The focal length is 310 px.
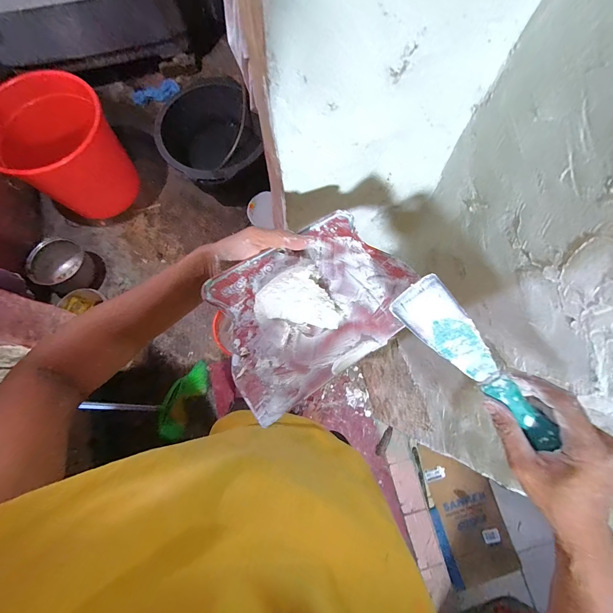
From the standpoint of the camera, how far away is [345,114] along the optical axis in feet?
0.94

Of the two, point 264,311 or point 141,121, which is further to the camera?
point 141,121

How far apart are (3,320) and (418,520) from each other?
1.54m

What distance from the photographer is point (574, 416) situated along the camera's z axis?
226 millimetres

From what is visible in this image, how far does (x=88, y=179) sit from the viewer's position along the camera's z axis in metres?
1.36

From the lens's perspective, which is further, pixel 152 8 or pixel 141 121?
pixel 141 121

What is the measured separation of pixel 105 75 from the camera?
5.412 feet

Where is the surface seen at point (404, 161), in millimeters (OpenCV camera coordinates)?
(125, -184, 393)

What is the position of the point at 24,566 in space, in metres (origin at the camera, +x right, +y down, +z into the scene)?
(-0.138, 0.127, 0.150)

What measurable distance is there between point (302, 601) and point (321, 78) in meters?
0.37

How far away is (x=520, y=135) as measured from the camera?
0.959 feet

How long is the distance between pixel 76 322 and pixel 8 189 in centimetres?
138.5

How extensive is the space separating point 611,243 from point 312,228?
253mm

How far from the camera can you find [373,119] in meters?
0.30

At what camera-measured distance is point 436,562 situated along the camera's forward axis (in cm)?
124.1

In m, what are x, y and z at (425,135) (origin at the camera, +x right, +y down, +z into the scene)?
(0.138, -0.198, 0.358)

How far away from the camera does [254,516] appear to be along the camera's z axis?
0.23 metres

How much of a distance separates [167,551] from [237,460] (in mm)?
87

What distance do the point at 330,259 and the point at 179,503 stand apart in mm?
242

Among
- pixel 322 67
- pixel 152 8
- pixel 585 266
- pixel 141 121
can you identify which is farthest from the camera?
pixel 141 121

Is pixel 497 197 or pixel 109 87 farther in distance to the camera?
pixel 109 87

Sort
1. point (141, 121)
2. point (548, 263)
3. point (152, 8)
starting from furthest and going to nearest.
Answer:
point (141, 121), point (152, 8), point (548, 263)

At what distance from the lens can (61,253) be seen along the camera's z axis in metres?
1.44
